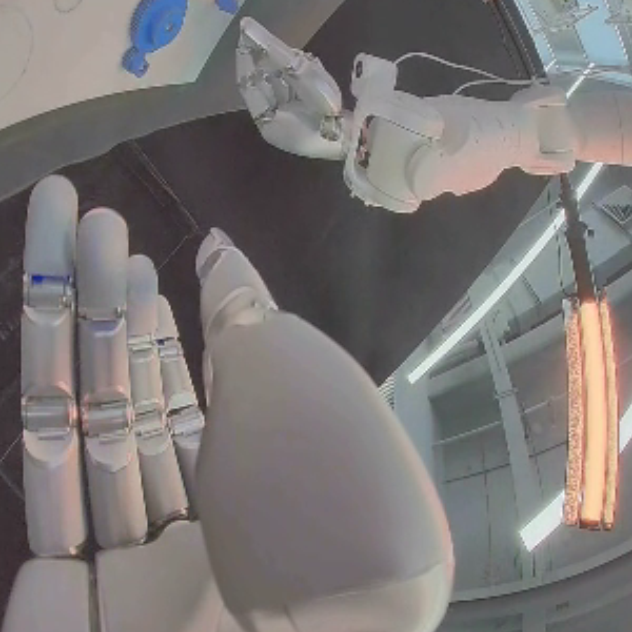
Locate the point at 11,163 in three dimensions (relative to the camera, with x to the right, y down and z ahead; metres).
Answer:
(-0.248, -0.118, 0.135)

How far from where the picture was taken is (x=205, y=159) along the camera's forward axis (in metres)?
0.88

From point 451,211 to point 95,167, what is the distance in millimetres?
1312

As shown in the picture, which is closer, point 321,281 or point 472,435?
point 321,281

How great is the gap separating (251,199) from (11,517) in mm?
1045

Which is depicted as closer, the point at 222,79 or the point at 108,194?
the point at 222,79

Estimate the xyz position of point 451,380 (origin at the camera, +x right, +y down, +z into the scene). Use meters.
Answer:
(1.340, 0.466, 2.637)

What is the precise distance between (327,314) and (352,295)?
0.12 meters

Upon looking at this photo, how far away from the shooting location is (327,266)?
1119 mm

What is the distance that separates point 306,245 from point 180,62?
0.81 metres

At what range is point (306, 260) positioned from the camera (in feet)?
3.59

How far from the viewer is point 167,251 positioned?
2.750 feet

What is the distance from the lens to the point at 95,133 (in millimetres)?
229

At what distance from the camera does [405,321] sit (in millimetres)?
1272

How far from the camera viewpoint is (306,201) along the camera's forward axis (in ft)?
3.30

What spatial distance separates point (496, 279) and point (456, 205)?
5.821 ft

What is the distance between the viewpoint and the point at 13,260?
1.397 ft

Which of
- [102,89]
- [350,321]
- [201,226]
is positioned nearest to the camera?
[102,89]

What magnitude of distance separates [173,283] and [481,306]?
2.26 m

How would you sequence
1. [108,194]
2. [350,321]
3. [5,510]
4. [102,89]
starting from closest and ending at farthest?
1. [102,89]
2. [5,510]
3. [108,194]
4. [350,321]

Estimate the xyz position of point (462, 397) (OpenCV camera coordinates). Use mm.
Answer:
(1497, 608, 2680)

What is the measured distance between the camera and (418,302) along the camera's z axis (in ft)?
4.08
